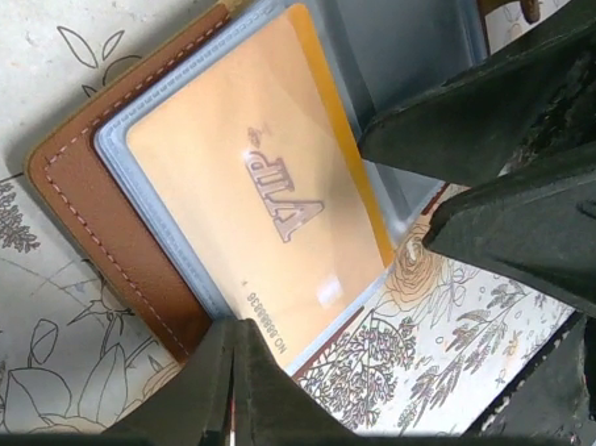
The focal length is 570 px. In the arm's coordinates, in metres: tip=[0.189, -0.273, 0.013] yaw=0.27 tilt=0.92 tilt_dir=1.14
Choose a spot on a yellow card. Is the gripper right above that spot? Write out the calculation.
Yellow card: pixel (242, 148)
Spot straight below the gripper: (221, 321)
Gap right in the picture ≈ -0.002 m
Gap up in the picture ≈ 0.046 m
Picture right, in the arm's axes = (cos(yaw), sin(yaw)) = (cos(0.27), sin(0.27)) = (0.964, 0.267)
Picture up, in the arm's axes = (-sin(yaw), cos(yaw)) = (-0.267, 0.964)
Move = gap right × picture right + gap up × picture up = -0.002 × (0.964, 0.267) + 0.046 × (-0.267, 0.964) = (-0.014, 0.044) m
Goal = tip + move = (0.189, -0.273) + (-0.014, 0.044) = (0.175, -0.229) m
Distance to move = √((-0.014)² + 0.044²) = 0.046 m
Lined up (within 0.02 m)? 0.046 ≥ 0.02, so no
